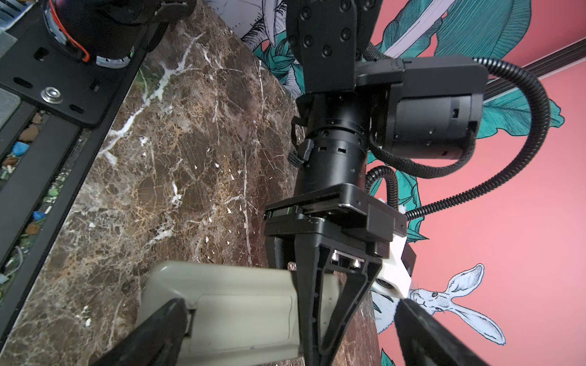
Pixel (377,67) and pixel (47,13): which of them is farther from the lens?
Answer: pixel (47,13)
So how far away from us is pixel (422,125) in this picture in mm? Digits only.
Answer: 155
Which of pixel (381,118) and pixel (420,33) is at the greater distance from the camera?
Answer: pixel (420,33)
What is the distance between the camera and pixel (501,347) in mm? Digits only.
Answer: 482
